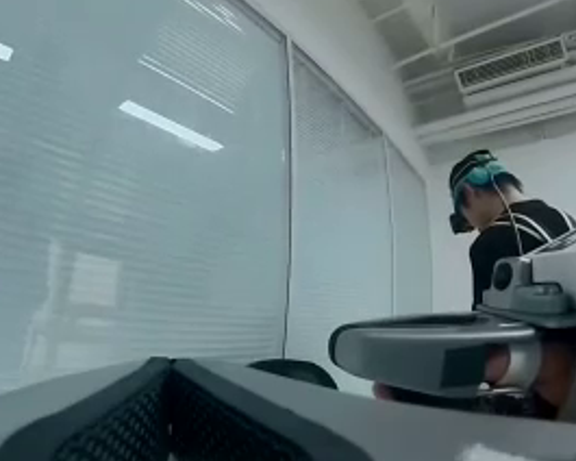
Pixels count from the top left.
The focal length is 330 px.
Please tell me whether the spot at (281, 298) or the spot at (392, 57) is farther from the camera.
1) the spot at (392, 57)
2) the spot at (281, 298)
1
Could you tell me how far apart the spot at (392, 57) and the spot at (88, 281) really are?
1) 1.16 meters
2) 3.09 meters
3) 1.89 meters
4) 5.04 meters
2
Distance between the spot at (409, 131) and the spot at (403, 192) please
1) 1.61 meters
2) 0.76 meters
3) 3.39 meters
2
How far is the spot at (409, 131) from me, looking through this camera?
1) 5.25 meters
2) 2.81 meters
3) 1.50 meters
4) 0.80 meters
2
